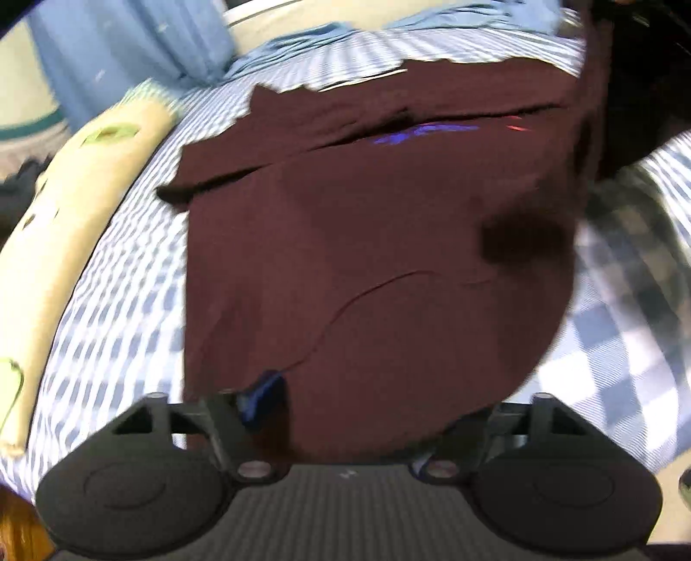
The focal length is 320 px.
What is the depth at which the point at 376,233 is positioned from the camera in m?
0.21

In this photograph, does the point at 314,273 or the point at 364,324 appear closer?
the point at 364,324

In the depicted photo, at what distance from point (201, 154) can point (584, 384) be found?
0.55 meters

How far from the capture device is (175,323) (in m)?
0.26

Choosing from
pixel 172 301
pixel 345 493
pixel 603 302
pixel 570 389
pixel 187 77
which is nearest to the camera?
pixel 345 493

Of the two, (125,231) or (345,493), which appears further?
(125,231)

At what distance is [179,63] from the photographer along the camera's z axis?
922 mm

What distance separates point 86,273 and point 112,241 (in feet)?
0.23

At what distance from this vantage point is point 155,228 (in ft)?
1.27

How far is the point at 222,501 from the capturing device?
0.159ft

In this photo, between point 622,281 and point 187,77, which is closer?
point 622,281

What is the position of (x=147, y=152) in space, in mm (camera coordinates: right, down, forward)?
(-481, -352, 597)

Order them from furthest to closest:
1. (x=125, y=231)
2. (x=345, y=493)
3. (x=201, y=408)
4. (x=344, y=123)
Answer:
1. (x=125, y=231)
2. (x=344, y=123)
3. (x=201, y=408)
4. (x=345, y=493)

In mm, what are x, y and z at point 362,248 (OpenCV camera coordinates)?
(9, -32, 202)

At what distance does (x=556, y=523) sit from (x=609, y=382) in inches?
5.68

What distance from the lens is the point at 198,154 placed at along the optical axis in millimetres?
441

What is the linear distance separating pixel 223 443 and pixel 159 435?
0.02 meters

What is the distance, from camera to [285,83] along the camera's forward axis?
2.161 feet

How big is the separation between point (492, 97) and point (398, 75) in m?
0.21

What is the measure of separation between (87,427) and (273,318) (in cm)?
23.4

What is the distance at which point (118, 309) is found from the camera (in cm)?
30.4

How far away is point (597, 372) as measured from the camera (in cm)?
13.6

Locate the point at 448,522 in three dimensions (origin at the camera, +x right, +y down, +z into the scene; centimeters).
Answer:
(1.7, 3.9, 4.4)
